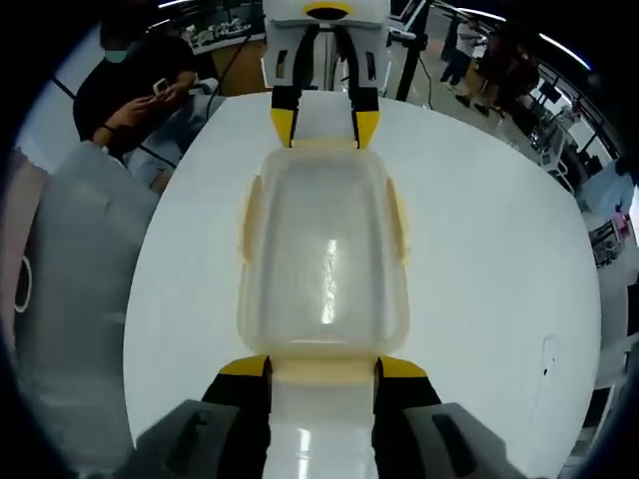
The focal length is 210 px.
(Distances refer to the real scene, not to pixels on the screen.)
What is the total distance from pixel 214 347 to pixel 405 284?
0.189 metres

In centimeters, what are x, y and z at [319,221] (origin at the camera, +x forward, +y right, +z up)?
(18.9, -0.2, 3.0)

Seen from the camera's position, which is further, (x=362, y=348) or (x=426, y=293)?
(x=426, y=293)

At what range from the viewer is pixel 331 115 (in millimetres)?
282

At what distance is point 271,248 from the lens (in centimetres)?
19.0

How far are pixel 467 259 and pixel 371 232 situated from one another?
0.123 meters

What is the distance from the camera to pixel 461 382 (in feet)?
0.492

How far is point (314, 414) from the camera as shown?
145mm

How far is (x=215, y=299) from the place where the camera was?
0.588 ft

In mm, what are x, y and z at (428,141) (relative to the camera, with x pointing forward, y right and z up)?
(269, 172, 182)

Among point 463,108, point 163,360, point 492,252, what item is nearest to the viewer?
point 163,360

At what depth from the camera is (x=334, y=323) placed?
0.170 m

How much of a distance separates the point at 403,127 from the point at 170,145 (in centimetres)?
79.3

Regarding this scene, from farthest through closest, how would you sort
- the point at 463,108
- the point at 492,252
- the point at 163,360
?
the point at 463,108
the point at 492,252
the point at 163,360

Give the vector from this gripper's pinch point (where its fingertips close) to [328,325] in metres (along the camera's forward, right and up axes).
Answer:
(0.042, -0.005, -0.004)

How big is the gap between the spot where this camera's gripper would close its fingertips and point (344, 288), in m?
0.057

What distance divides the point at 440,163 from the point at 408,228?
0.461ft

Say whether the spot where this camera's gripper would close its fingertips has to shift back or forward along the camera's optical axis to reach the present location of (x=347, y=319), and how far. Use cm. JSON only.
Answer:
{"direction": "forward", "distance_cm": 4.4}

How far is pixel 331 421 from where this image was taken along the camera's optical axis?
0.142 m

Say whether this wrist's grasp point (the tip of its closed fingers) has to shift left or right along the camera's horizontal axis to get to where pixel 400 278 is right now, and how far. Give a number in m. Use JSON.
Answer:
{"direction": "right", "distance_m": 0.063}

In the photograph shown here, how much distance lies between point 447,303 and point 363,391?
11.7 centimetres

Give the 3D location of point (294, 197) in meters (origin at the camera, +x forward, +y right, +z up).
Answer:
(0.197, -0.026, 0.055)

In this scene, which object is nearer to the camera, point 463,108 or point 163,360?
point 163,360

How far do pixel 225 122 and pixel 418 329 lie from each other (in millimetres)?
409

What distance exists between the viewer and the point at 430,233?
0.208m

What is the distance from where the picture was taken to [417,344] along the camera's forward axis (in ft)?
0.548
